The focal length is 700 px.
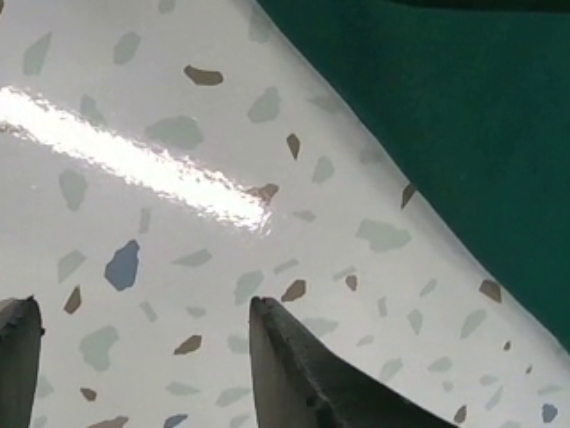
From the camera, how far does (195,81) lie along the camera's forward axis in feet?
0.762

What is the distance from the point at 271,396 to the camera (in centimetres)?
11.8

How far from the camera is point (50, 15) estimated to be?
205 millimetres

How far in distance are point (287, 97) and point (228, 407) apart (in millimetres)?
143

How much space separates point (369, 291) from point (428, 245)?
0.031m

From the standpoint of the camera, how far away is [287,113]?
0.823ft

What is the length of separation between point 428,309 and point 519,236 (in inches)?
1.98

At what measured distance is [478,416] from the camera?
1.221 ft

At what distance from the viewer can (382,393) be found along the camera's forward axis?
97 mm

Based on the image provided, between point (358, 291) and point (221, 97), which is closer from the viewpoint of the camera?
point (221, 97)

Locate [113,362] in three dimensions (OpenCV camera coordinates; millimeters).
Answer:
(-69, 60, 275)

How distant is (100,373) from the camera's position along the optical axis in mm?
276

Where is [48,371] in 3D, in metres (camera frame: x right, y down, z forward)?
(-0.093, 0.062, 0.266)

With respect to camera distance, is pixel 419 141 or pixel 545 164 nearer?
pixel 419 141

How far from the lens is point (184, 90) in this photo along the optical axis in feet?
0.762

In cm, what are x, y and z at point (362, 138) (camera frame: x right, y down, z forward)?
(2.8, -2.9, 26.7)

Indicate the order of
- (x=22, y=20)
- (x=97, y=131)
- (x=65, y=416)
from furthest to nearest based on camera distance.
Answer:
(x=65, y=416), (x=97, y=131), (x=22, y=20)

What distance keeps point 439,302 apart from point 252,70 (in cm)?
14.6

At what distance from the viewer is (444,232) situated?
1.000 ft

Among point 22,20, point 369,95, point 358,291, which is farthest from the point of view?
point 358,291

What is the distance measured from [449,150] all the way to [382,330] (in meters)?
0.087

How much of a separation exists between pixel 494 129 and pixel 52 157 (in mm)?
171

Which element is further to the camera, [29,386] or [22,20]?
[22,20]
